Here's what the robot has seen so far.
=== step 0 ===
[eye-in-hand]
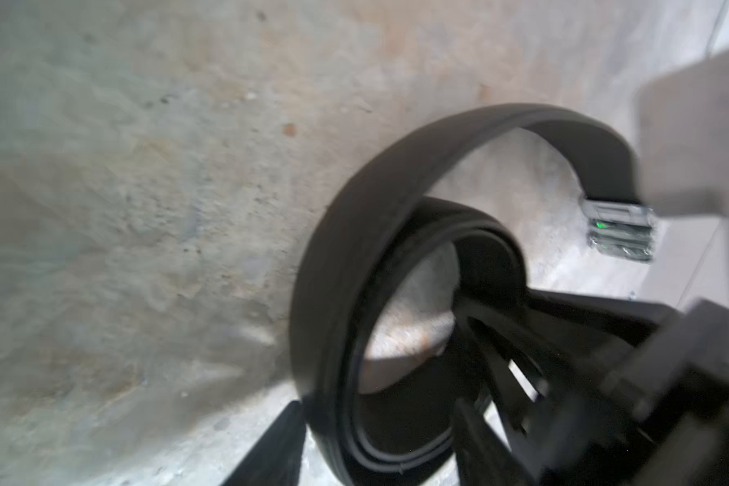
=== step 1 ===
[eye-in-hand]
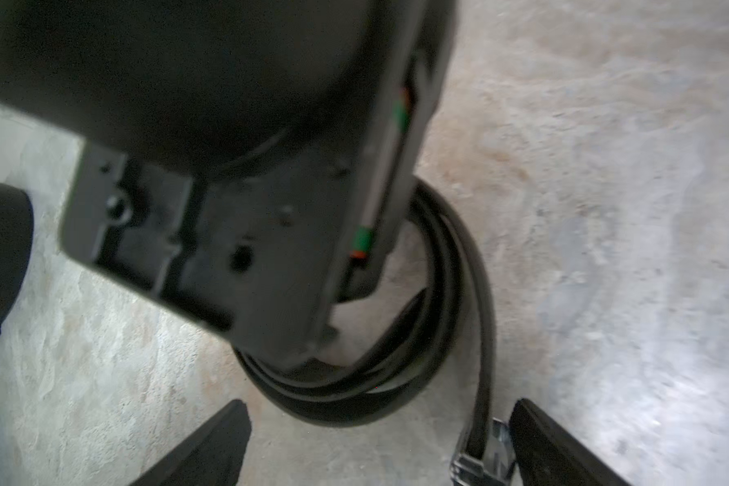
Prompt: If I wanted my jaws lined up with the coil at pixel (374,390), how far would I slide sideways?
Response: left: 0.4 cm

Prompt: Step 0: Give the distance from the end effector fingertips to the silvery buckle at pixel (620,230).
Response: 20.8 cm

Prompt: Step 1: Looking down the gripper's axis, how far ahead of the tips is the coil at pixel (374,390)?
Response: 2.6 cm

